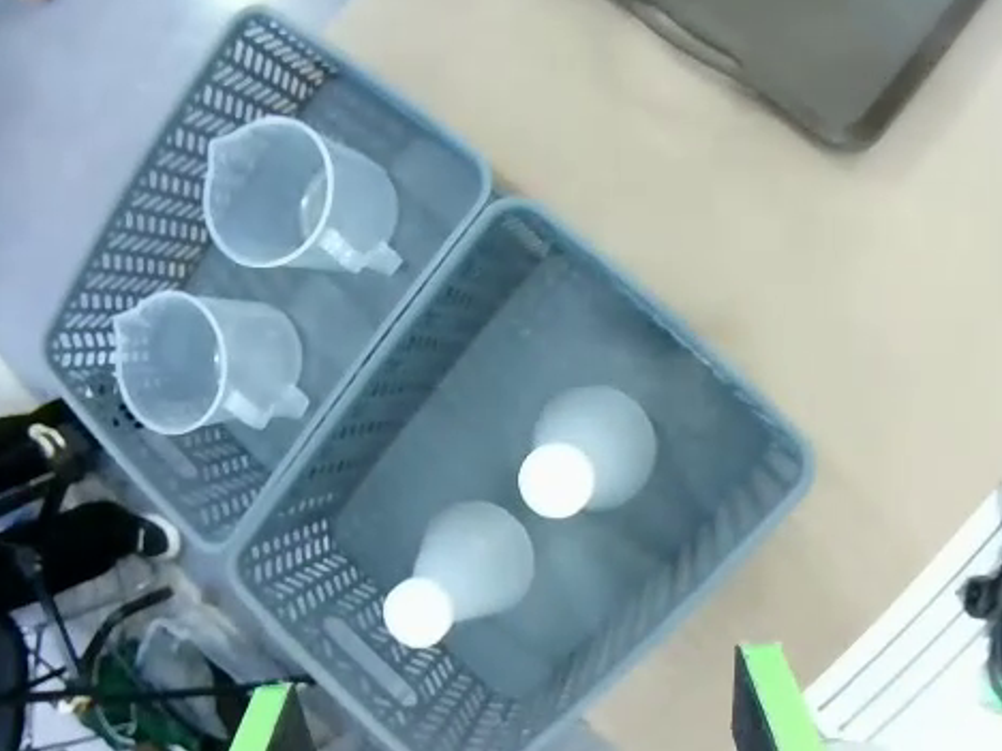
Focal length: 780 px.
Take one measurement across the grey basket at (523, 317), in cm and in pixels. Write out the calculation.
Real size ≈ 22.3 cm
Edge pixels: (360, 375), (650, 645)
Size in pixels = √((650 − 360)² + (645 − 375)²) = 396 px
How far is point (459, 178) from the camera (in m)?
0.525
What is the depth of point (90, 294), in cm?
52.3
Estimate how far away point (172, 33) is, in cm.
159.6
